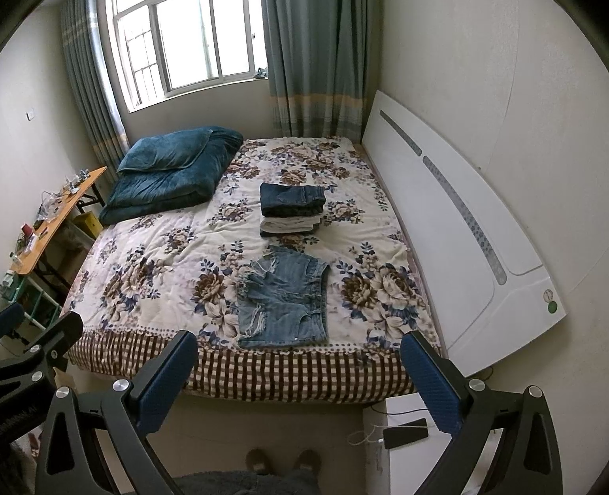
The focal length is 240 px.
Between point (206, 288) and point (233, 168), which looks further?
point (233, 168)

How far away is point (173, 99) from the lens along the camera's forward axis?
5.602ft

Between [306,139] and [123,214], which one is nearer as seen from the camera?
[123,214]

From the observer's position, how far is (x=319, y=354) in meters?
0.737

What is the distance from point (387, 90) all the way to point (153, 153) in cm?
173.1

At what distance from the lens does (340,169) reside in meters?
1.508

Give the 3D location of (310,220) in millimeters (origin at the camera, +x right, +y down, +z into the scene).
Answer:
(25, -119, 1074)

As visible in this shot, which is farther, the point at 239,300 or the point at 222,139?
the point at 222,139

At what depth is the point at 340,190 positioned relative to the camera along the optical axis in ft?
4.425

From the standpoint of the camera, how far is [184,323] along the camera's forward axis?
2.631 ft

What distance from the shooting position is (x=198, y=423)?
901 millimetres

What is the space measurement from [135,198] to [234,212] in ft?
2.347

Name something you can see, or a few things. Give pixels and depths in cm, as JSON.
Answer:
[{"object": "phone", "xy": [405, 433], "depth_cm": 55.3}]

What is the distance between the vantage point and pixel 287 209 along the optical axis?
40.46 inches

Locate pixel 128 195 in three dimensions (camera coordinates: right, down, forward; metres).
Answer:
(-1.149, -0.358, 1.257)

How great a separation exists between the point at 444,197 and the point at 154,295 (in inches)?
50.77

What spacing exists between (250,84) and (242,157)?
29.32 inches

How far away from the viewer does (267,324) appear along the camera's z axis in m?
0.810
